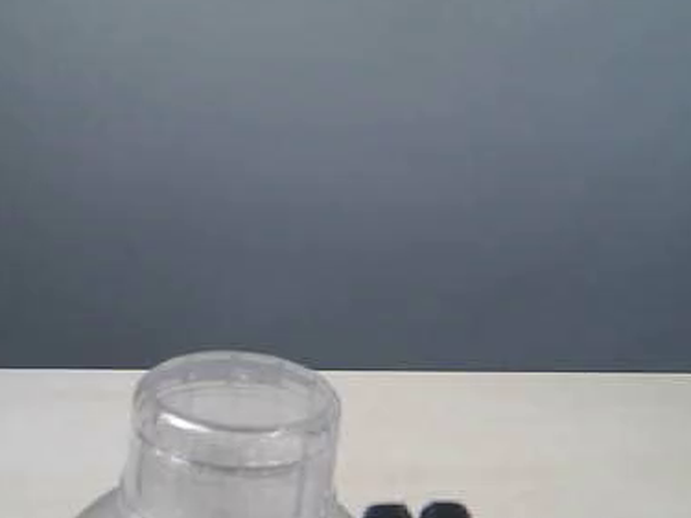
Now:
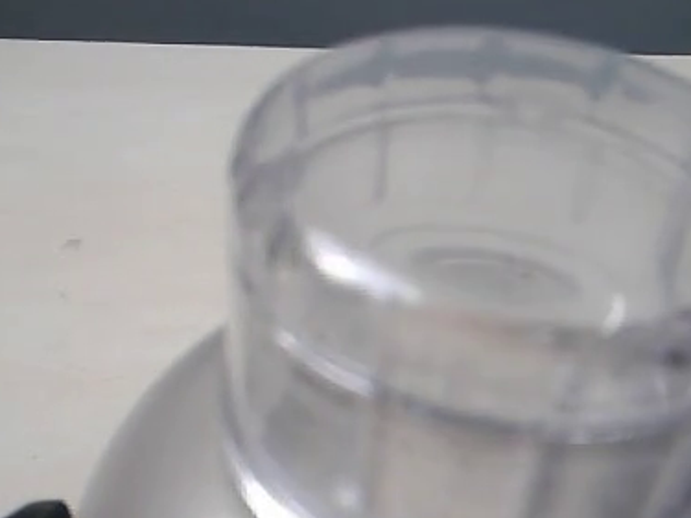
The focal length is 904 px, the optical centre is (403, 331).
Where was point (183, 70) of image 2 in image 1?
[31, 415]
